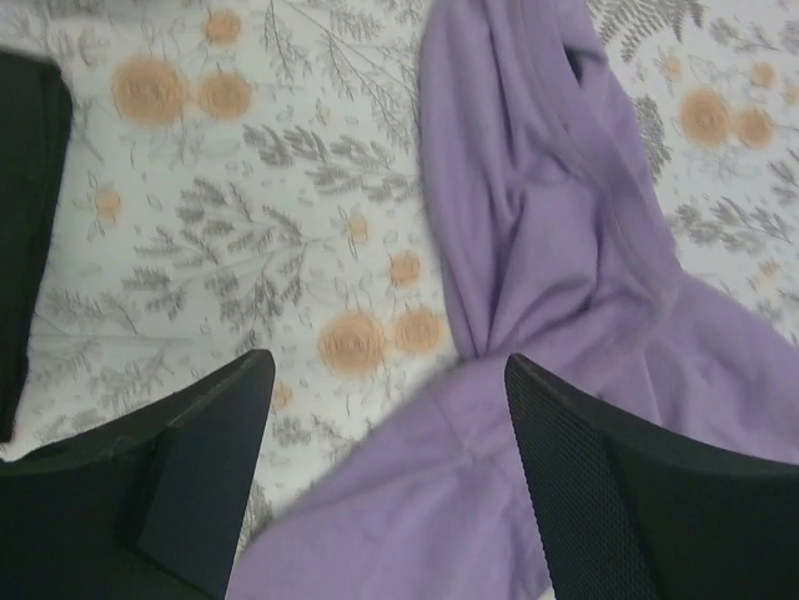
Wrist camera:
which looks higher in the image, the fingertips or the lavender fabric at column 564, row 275 the lavender fabric at column 564, row 275
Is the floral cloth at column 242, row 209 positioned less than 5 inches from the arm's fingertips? nope
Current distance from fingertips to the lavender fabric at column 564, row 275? 0.168 metres
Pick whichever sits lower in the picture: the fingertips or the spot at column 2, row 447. the spot at column 2, row 447
